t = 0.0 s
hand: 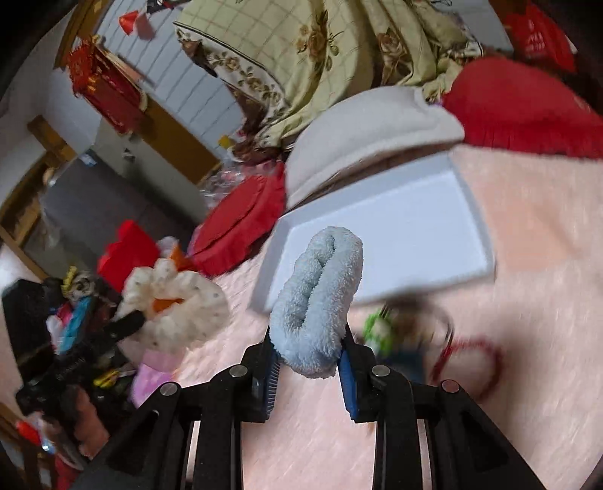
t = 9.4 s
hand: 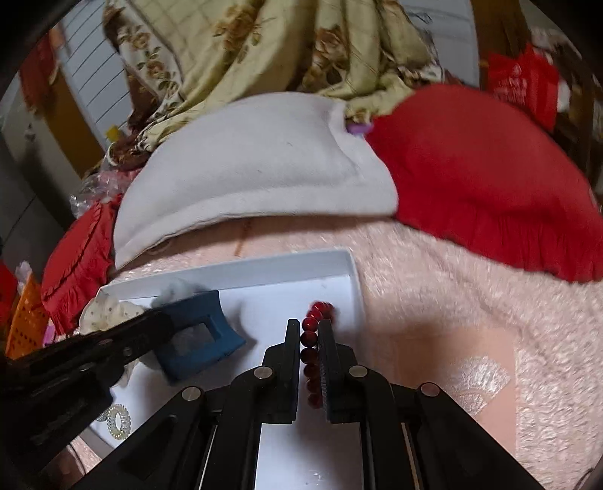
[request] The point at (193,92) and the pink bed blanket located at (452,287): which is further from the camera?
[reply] The point at (193,92).
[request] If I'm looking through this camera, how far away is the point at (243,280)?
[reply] 20.2 centimetres.
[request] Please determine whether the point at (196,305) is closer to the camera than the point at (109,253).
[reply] Yes.
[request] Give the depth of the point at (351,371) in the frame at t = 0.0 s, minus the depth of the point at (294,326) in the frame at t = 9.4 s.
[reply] -3.3 centimetres.
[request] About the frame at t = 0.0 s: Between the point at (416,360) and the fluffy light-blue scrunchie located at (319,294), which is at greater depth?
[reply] The point at (416,360).
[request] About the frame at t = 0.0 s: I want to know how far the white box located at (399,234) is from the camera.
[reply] 28.2 centimetres.
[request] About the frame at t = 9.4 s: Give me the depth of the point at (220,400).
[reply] 6.6 centimetres.
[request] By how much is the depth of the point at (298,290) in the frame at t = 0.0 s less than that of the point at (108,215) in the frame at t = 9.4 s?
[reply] 14.2 centimetres.
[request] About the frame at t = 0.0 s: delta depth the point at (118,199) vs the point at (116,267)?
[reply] 59.8 centimetres.
